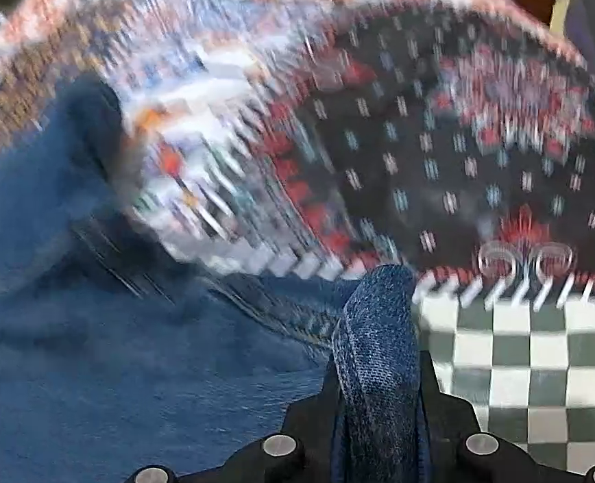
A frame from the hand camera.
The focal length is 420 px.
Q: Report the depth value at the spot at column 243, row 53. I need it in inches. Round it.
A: roughly 10 in
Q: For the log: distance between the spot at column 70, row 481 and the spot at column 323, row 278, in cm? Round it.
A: roughly 13 cm
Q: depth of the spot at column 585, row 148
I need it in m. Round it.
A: roughly 0.18 m
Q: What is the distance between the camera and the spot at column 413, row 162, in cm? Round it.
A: roughly 20 cm
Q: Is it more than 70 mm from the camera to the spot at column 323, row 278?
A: yes
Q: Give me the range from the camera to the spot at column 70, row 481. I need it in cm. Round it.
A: roughly 11 cm
